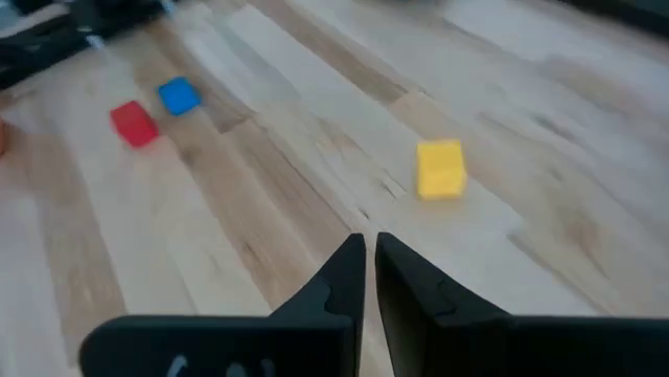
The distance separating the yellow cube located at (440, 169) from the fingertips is 0.138 m.
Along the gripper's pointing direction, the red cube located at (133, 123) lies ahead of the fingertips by 0.222 m.
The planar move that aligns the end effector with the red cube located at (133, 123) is 0.205 m to the left and 0.005 m up.
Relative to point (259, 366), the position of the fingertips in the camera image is higher.
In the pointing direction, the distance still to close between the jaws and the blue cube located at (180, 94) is 0.258 m.
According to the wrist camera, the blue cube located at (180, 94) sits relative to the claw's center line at 0.027 m up.
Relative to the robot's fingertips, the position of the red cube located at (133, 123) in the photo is higher.
